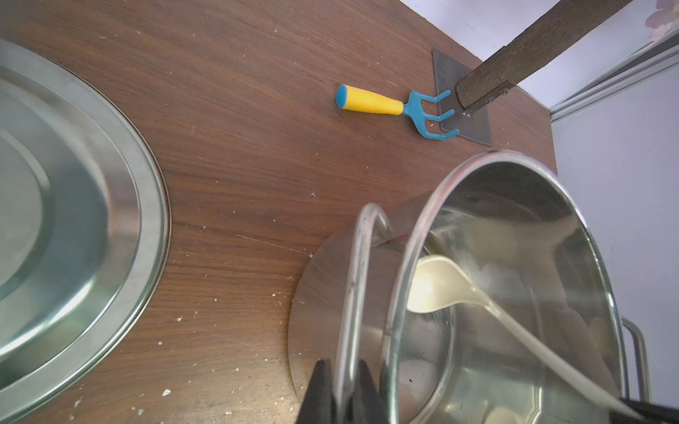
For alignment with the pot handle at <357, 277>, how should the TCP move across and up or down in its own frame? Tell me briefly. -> Move 0.6 cm to the right and 3.3 cm up.
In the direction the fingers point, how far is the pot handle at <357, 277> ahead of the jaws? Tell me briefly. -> Close to 0.6 cm.
